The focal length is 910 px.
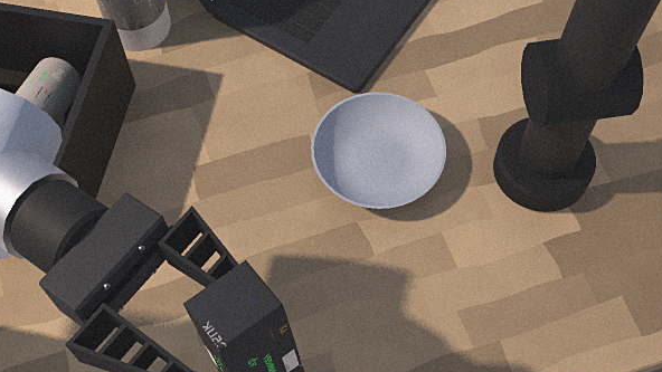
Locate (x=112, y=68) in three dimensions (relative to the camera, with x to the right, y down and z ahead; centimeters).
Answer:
(-23.2, -12.5, 95.6)

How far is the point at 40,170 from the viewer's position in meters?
0.63

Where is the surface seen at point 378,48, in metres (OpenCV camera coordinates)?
(0.054, -0.158, 1.050)

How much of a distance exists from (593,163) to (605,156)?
51 millimetres

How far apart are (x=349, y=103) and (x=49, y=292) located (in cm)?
48.8

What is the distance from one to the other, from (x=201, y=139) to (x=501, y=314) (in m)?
0.37

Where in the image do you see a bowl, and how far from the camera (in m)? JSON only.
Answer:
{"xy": [378, 150], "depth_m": 0.997}

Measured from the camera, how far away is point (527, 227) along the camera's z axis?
3.143ft

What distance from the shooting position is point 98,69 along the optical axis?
0.92 meters

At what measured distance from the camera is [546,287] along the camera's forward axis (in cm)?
92.7

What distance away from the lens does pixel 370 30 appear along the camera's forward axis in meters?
1.06

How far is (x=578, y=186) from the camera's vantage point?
0.94 m

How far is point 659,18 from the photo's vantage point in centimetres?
108.3

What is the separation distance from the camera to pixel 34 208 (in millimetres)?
608

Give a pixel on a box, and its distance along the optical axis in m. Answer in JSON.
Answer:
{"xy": [255, 355], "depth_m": 0.502}
